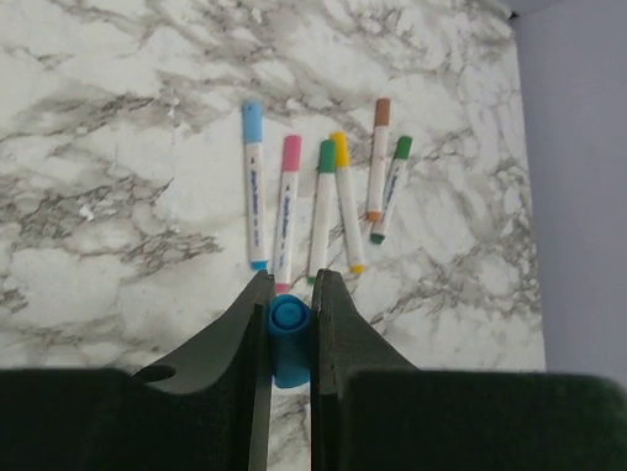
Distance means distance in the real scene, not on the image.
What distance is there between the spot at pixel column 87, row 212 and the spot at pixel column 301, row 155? 178 millimeters
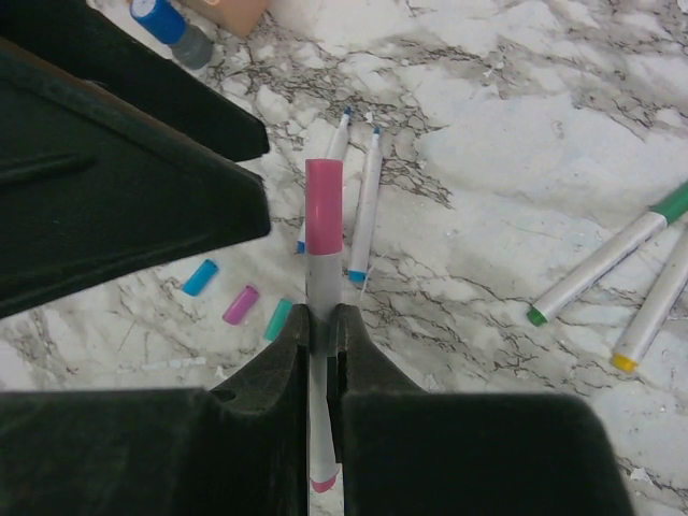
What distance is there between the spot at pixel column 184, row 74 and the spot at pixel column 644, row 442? 294 millimeters
